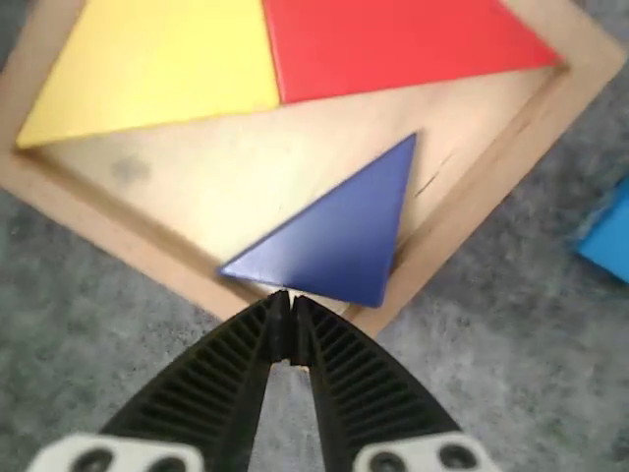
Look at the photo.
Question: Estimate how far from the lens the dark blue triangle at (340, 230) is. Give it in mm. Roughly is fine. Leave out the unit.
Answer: 121

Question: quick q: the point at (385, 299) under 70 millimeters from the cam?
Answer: No.

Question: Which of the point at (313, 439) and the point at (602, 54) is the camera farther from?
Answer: point at (313, 439)

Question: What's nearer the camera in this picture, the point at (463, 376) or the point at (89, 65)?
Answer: point at (89, 65)

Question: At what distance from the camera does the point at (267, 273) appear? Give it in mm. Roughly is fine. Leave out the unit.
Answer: 125

